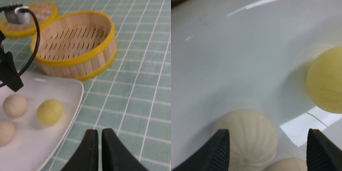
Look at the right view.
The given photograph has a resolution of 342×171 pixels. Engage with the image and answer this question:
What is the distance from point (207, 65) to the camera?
16.2cm

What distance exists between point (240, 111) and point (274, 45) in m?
0.058

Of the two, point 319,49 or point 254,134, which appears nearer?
point 254,134

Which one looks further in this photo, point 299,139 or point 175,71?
point 299,139

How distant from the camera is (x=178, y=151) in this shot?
0.176m

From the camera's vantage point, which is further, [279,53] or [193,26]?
[279,53]

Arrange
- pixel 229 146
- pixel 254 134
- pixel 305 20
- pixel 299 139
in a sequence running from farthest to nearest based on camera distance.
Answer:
pixel 299 139
pixel 305 20
pixel 254 134
pixel 229 146

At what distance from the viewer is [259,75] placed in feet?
0.571

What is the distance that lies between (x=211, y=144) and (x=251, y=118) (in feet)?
0.206

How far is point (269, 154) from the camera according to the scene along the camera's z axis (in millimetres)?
152

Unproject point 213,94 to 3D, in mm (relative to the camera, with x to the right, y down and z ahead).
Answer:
(-33, 7, 170)

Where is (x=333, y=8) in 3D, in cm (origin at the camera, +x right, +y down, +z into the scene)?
(6.3, -6.3, 17.8)

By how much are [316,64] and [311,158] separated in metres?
0.085

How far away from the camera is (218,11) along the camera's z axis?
0.149m

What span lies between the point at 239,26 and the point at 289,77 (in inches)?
2.31

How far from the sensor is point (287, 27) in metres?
0.168

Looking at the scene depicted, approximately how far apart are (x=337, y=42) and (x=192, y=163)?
0.512 feet

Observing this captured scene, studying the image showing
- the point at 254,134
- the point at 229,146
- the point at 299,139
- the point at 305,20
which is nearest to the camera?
the point at 229,146

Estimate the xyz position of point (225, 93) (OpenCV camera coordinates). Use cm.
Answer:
(-2.5, 0.6, 17.1)

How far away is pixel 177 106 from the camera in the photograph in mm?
166

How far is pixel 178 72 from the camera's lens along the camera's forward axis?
159mm

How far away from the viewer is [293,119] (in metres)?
0.193

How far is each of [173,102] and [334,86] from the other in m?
0.118
